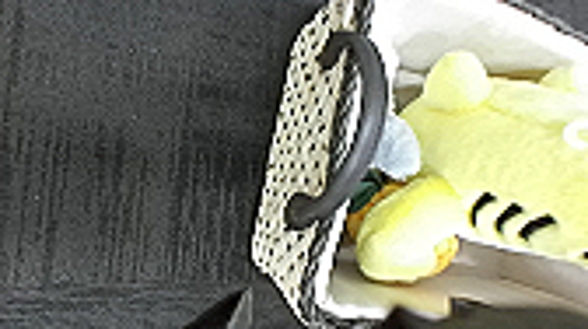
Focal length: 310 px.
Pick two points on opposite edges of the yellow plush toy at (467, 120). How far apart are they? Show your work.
Physical size: about 14.9 cm
Opposite edges: (467, 54), (467, 236)
Apparent size = 236 - 54 = 182 px
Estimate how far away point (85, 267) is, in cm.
31.4
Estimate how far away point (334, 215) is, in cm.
20.6
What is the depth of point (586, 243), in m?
0.20
